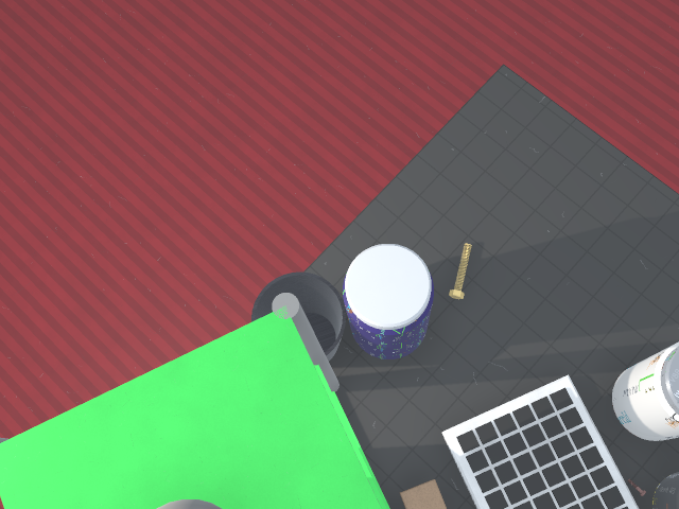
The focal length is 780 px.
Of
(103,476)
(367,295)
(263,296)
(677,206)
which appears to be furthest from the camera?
(677,206)

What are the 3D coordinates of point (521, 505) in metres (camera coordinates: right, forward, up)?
(0.162, 0.692, -0.223)

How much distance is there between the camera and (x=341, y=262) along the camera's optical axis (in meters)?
0.786

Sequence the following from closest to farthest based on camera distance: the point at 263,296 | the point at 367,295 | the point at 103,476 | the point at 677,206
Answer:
the point at 103,476
the point at 367,295
the point at 263,296
the point at 677,206

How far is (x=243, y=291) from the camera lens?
61.65 inches

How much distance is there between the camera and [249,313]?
1.552 metres

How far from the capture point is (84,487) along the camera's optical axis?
1.337 ft

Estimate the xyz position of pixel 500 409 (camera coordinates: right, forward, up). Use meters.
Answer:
(0.149, 0.720, -0.144)

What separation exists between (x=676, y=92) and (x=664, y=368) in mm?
1208

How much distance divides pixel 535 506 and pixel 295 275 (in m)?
0.297

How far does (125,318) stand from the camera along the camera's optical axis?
1.565 meters

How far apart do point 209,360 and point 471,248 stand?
1.369 ft

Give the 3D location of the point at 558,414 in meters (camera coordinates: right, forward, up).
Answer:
(0.202, 0.716, -0.147)

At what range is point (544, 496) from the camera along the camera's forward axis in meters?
0.693

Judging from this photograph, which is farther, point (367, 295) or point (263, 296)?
point (263, 296)

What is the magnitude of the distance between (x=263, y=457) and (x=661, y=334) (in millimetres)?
486

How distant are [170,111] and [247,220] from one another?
0.311 meters

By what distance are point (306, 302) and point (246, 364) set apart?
0.323 m

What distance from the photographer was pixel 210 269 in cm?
158.3

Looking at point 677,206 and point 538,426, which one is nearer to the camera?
point 538,426

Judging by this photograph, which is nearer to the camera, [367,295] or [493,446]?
[367,295]

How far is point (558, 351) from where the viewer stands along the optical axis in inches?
29.38

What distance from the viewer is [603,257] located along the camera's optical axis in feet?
2.527
